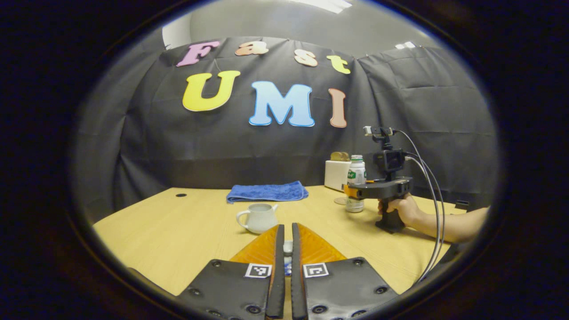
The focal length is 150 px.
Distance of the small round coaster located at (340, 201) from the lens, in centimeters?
53.6 centimeters

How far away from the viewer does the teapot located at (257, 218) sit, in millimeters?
292 millimeters

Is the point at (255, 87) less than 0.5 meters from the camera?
No

